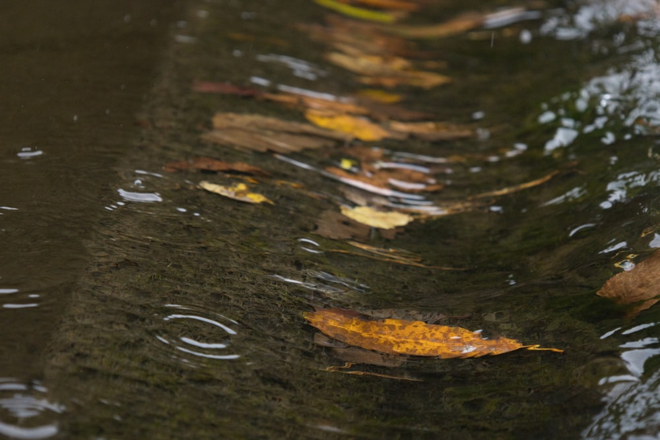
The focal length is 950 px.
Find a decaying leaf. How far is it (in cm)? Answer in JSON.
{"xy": [410, 336], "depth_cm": 39.0}
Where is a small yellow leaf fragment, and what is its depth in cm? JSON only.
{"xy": [348, 125], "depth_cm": 64.2}
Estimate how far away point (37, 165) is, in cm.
46.0
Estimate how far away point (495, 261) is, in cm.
46.7
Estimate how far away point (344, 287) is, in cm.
42.6
